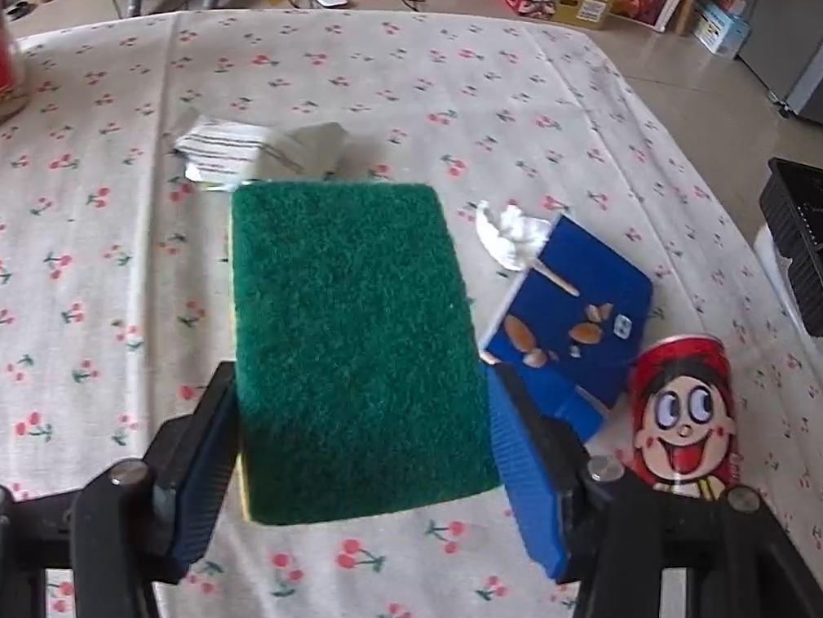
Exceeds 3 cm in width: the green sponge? Yes
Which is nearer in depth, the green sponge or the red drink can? The green sponge
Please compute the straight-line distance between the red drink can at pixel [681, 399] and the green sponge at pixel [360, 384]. Around 15.5 cm
